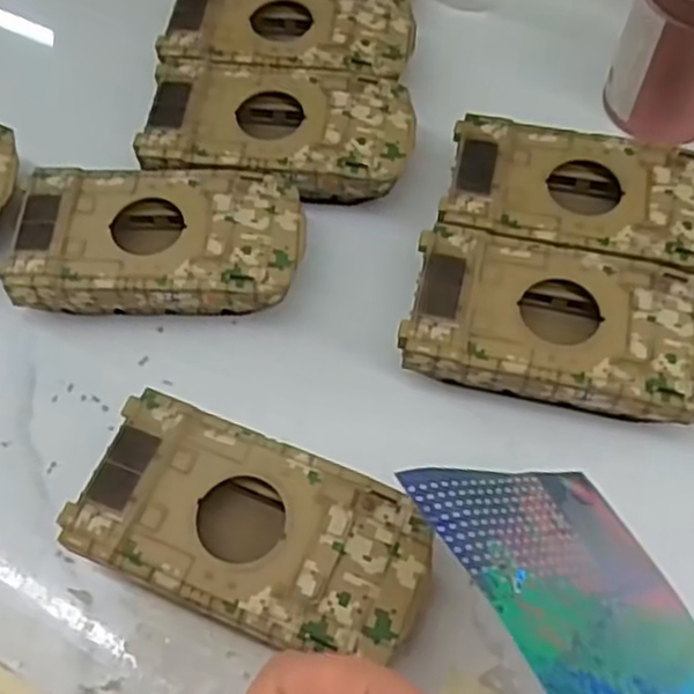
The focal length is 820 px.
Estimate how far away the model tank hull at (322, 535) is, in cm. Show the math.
Edge pixels: (94, 469), (417, 609)
Actual size ≈ 10.0 cm
Apparent size = sqrt((417 - 94)^2 + (609 - 469)^2) = 352 px
Distance from the camera = focal length * actual size / apparent size = 820 * 10.0 / 352 = 23.3 cm
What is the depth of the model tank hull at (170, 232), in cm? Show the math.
Edge pixels: (14, 240), (304, 244)
Actual size ≈ 10.1 cm
Apparent size = sqrt((304 - 14)^2 + (244 - 240)^2) = 290 px
Distance from the camera = focal length * actual size / apparent size = 820 * 10.1 / 290 = 28.6 cm
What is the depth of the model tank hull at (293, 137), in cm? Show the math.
Edge pixels: (147, 121), (414, 144)
Actual size ≈ 10.1 cm
Apparent size = sqrt((414 - 147)^2 + (144 - 121)^2) = 268 px
Distance from the camera = focal length * actual size / apparent size = 820 * 10.1 / 268 = 30.9 cm
